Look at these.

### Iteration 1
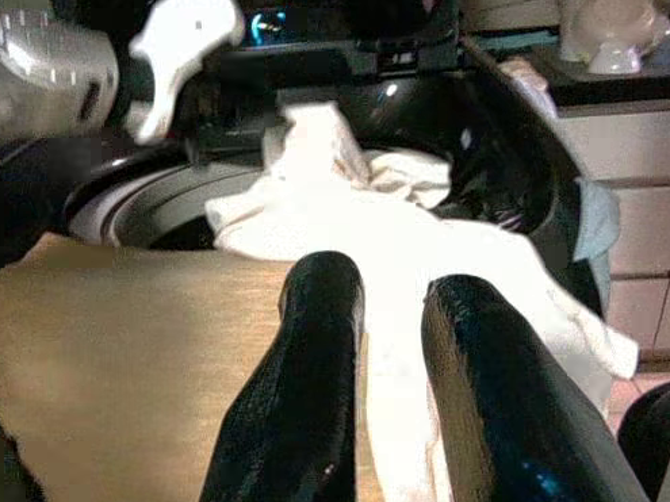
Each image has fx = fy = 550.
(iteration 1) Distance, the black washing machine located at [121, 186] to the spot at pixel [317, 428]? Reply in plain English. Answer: The black washing machine located at [121, 186] and the spot at pixel [317, 428] sit about 0.756 m from each other.
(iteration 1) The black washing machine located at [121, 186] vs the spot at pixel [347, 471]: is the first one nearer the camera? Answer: No

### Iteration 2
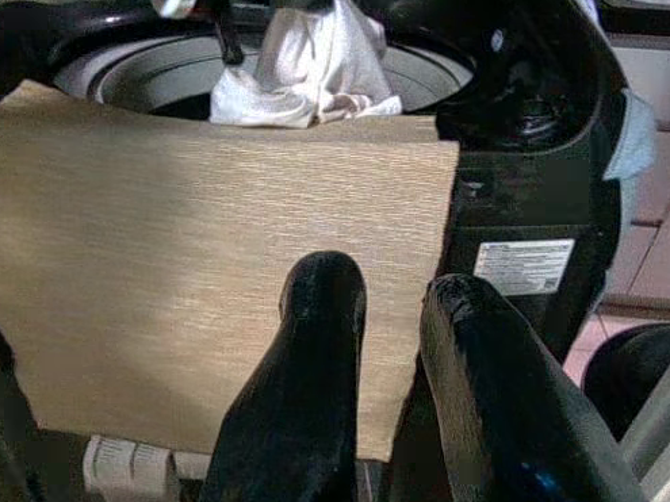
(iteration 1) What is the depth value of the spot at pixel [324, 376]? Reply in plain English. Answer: The spot at pixel [324, 376] sits 0.067 m from the camera.
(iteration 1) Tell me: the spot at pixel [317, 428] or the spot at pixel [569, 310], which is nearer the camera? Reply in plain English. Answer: Between the spot at pixel [317, 428] and the spot at pixel [569, 310], the one that comes first in depth is the spot at pixel [317, 428].
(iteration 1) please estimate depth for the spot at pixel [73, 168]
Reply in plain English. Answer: The spot at pixel [73, 168] has a depth from the camera of 0.676 m.
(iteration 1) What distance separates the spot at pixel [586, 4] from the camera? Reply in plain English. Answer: The camera is separated from the spot at pixel [586, 4] by 1.211 m.
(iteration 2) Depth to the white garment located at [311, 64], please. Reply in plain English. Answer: The distance from the camera to the white garment located at [311, 64] is 0.358 m.
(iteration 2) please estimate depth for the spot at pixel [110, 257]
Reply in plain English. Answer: The estimated depth of the spot at pixel [110, 257] from the camera is 0.368 m.
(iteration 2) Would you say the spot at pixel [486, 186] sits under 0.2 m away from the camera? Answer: No
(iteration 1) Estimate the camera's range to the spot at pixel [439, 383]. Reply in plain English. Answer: Looking through the camera, the spot at pixel [439, 383] is about 0.086 m away.
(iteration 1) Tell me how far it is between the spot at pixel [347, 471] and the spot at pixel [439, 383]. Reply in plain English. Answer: The distance of the spot at pixel [347, 471] from the spot at pixel [439, 383] is about 0.030 m.
